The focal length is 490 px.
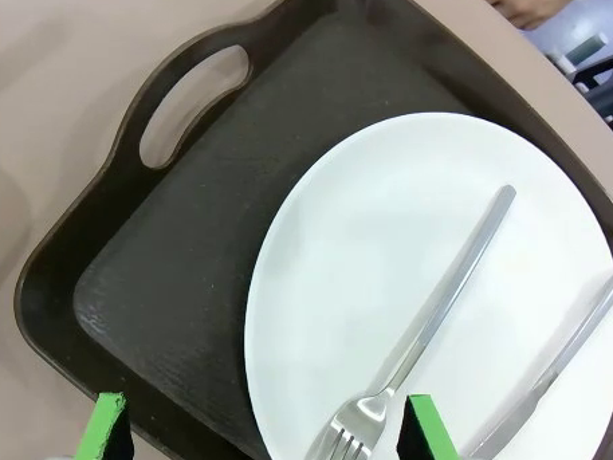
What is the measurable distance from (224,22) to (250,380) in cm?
20.6

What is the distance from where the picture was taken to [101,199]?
21.8cm

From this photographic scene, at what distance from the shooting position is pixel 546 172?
0.949 feet

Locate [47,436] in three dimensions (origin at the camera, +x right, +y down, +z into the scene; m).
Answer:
(-0.131, 0.103, 0.206)

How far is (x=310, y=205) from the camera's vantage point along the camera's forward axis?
239 mm

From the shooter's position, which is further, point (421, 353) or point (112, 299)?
point (421, 353)

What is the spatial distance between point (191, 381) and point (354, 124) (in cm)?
17.0

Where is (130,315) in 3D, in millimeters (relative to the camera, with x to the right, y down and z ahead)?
(-86, 42, 226)

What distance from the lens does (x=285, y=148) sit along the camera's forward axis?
267mm

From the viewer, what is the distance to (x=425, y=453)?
10.7 cm

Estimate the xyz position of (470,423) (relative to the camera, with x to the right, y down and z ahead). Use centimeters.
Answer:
(9.3, 10.7, 24.8)

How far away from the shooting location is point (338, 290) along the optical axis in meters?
0.24

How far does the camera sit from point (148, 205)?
0.787 ft

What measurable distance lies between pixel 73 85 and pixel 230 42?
92mm

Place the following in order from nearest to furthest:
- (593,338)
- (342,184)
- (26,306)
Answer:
(26,306) < (342,184) < (593,338)

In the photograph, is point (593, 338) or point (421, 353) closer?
point (421, 353)

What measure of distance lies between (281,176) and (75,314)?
0.13 meters

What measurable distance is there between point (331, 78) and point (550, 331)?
20.5cm

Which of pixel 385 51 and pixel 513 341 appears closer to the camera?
pixel 513 341

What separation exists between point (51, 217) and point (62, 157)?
0.110 feet

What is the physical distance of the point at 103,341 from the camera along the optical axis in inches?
8.67

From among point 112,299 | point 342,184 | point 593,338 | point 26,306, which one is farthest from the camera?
point 593,338

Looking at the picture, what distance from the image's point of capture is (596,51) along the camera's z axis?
157.0cm
